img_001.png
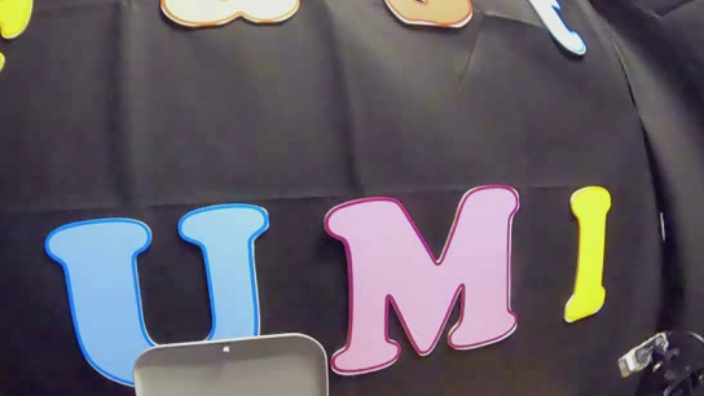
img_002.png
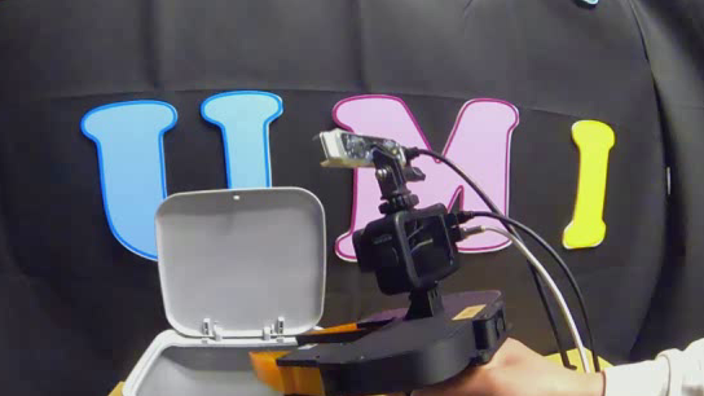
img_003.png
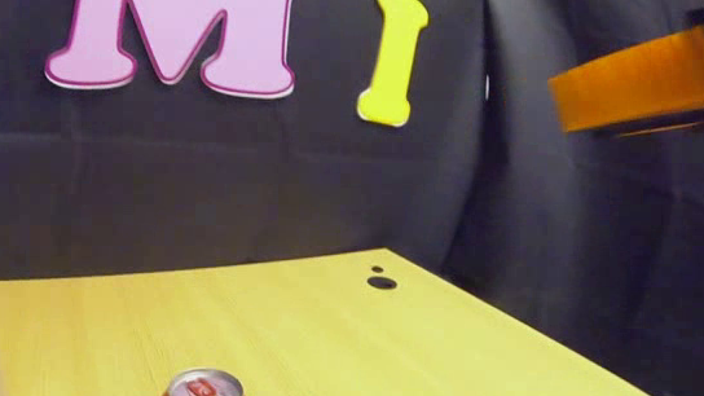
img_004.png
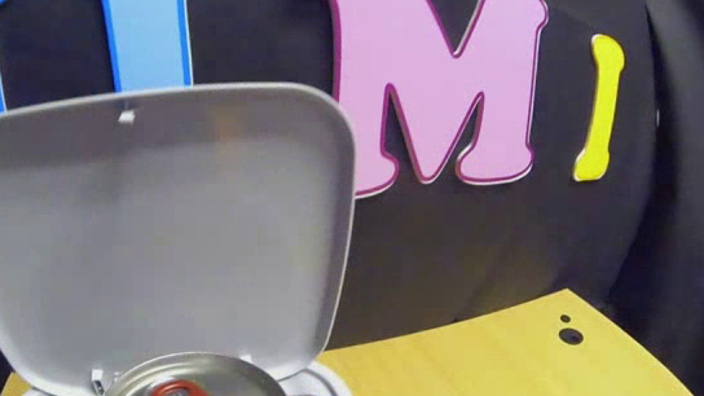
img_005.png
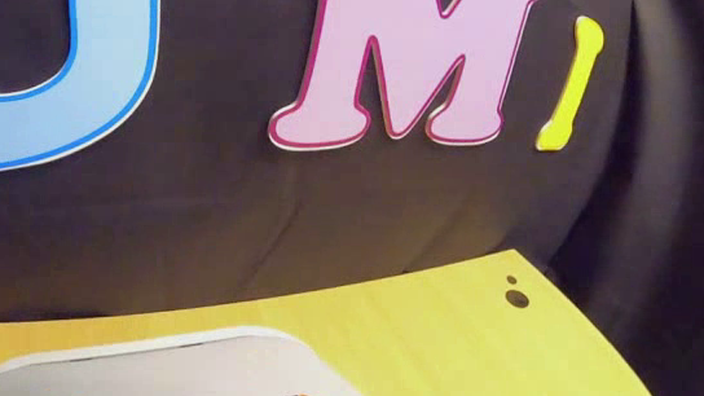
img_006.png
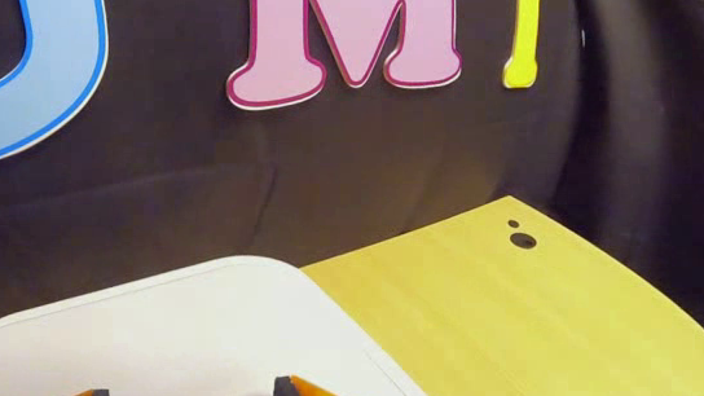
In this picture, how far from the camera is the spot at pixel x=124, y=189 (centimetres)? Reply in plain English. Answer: The spot at pixel x=124, y=189 sits about 38.2 centimeters away.
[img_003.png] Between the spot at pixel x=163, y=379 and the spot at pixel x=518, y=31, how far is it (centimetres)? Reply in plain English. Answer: Close to 104.4 centimeters.
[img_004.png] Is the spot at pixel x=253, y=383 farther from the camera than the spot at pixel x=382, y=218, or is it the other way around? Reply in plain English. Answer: I think the spot at pixel x=382, y=218.
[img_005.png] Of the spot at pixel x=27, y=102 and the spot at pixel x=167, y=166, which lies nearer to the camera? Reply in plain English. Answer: The spot at pixel x=27, y=102 is in front.
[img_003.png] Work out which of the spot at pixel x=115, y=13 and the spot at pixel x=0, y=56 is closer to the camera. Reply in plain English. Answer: That's the spot at pixel x=0, y=56.
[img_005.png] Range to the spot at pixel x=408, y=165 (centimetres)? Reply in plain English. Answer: 56.5 centimeters, roughly.
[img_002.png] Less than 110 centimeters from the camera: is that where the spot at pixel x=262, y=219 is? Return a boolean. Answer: true
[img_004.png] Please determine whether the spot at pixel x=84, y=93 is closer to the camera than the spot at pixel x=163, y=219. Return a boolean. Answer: false
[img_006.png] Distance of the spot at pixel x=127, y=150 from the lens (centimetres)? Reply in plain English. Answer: It's about 36.1 centimeters away.
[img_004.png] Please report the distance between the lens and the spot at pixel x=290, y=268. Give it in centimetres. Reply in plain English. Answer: 21.6 centimeters, roughly.
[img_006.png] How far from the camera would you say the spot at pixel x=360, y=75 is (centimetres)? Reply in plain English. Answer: 49.6 centimeters or so.
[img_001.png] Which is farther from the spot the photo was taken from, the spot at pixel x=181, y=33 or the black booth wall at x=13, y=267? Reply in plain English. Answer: The spot at pixel x=181, y=33 is further.
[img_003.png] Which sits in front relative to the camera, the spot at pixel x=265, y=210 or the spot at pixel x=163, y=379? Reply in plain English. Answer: The closer one is the spot at pixel x=163, y=379.
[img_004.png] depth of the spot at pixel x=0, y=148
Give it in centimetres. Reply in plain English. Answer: The depth is 12.0 centimeters.
